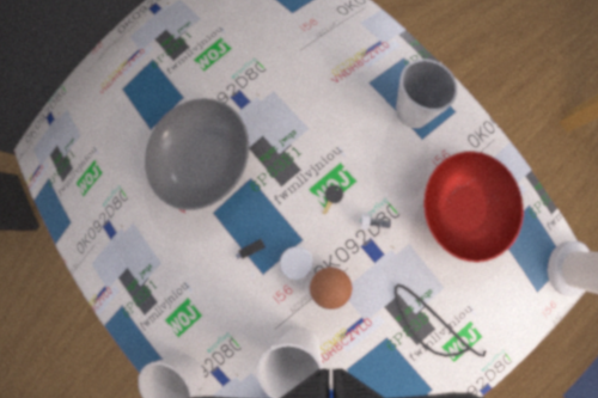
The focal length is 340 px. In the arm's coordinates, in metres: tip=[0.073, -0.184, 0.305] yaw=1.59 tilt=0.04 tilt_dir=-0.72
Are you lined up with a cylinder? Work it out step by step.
Cylinder: pixel (297, 263)
Where the gripper would land: (335, 290)
Gap right in the image ~ -0.050 m
Gap up in the image ~ 0.032 m
Image right, in the arm's axes = (cos(yaw), sin(yaw)) = (cos(1.59), sin(1.59)) = (-0.019, 1.000)
Image up, in the arm's axes = (-sin(yaw), cos(yaw)) = (-1.000, -0.019)
Move = gap right * image right + gap up * image up = -0.050 * (-0.019, 1.000) + 0.032 * (-1.000, -0.019) = (-0.031, -0.051) m
New position = tip + move = (0.073, -0.184) + (-0.031, -0.051) = (0.042, -0.235) m
Distance to move = sqrt((-0.031)**2 + (-0.051)**2) = 0.060 m
Lined up (within 0.02 m)? 0.060 >= 0.02, so no
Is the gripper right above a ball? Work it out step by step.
Ball: pixel (330, 288)
Where the gripper would land: (335, 290)
Gap right in the image ~ -0.005 m
Gap up in the image ~ 0.003 m
Image right, in the arm's axes = (cos(yaw), sin(yaw)) = (cos(1.59), sin(1.59)) = (-0.019, 1.000)
Image up, in the arm's axes = (-sin(yaw), cos(yaw)) = (-1.000, -0.019)
Move = gap right * image right + gap up * image up = -0.005 * (-0.019, 1.000) + 0.003 * (-1.000, -0.019) = (-0.003, -0.005) m
New position = tip + move = (0.073, -0.184) + (-0.003, -0.005) = (0.070, -0.189) m
Distance to move = sqrt((-0.003)**2 + (-0.005)**2) = 0.006 m
Lined up (within 0.02 m)? 0.006 < 0.02, so yes
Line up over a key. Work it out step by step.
Key: pixel (333, 196)
Where the gripper would land: (335, 290)
Gap right in the image ~ -0.002 m
Gap up in the image ~ 0.122 m
Image right, in the arm's axes = (cos(yaw), sin(yaw)) = (cos(1.59), sin(1.59)) = (-0.019, 1.000)
Image up, in the arm's axes = (-sin(yaw), cos(yaw)) = (-1.000, -0.019)
Move = gap right * image right + gap up * image up = -0.002 * (-0.019, 1.000) + 0.122 * (-1.000, -0.019) = (-0.122, -0.004) m
New position = tip + move = (0.073, -0.184) + (-0.122, -0.004) = (-0.049, -0.188) m
Distance to move = sqrt((-0.122)**2 + (-0.004)**2) = 0.122 m
Lined up already (within 0.02 m)? 0.122 >= 0.02, so no
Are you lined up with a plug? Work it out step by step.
Plug: pixel (250, 249)
Where the gripper would land: (335, 290)
Gap right in the image ~ -0.118 m
Gap up in the image ~ 0.051 m
Image right, in the arm's axes = (cos(yaw), sin(yaw)) = (cos(1.59), sin(1.59)) = (-0.019, 1.000)
Image up, in the arm's axes = (-sin(yaw), cos(yaw)) = (-1.000, -0.019)
Move = gap right * image right + gap up * image up = -0.118 * (-0.019, 1.000) + 0.051 * (-1.000, -0.019) = (-0.049, -0.119) m
New position = tip + move = (0.073, -0.184) + (-0.049, -0.119) = (0.024, -0.303) m
Distance to move = sqrt((-0.049)**2 + (-0.119)**2) = 0.129 m
Lined up (within 0.02 m)? 0.129 >= 0.02, so no
